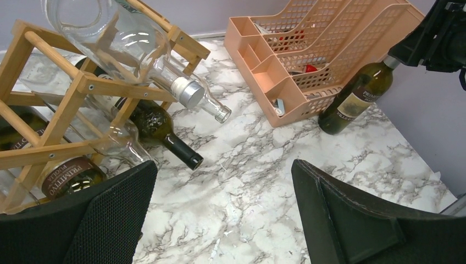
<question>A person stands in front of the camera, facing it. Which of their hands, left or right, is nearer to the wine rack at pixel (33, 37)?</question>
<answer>right</answer>
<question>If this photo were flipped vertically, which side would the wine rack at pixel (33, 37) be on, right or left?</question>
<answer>left</answer>
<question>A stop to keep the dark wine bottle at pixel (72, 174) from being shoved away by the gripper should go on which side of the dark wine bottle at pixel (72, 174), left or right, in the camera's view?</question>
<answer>left</answer>
